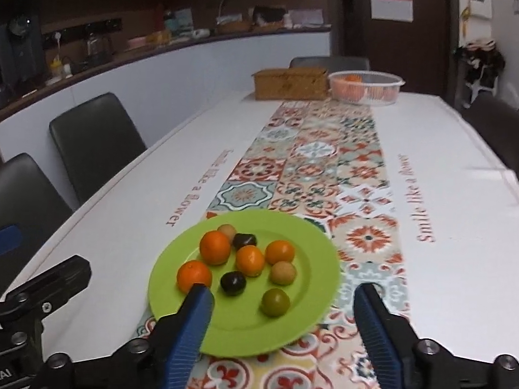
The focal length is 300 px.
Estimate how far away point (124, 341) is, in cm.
26.4
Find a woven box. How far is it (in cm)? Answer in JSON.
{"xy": [274, 84], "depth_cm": 95.8}
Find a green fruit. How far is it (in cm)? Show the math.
Location: (274, 303)
Opposite edges: (264, 313), (285, 292)
Apparent size = √((285 − 264)² + (313 − 292)²) = 30 px
Actual size ≈ 2.9 cm
Depth = focal length × actual size ÷ apparent size = 300 × 2.9 ÷ 30 = 29.0 cm
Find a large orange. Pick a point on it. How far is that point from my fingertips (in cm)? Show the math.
Where the fingertips would meet: at (285, 290), depth ≈ 12.9 cm
Large orange: at (213, 246), depth ≈ 33.1 cm
Forward = object depth − fingertip depth = 33.1 − 12.9 = 20.2 cm
Right of the fingertips ≈ -8.1 cm
Down from the fingertips ≈ 0.6 cm
Distance = √(forward² + right² + down²) = √(20.2² + (-8.1)² + 0.6²) = 21.8 cm
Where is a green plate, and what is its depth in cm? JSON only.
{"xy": [239, 330], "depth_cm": 26.7}
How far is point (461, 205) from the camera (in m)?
0.417
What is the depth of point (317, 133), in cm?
69.6
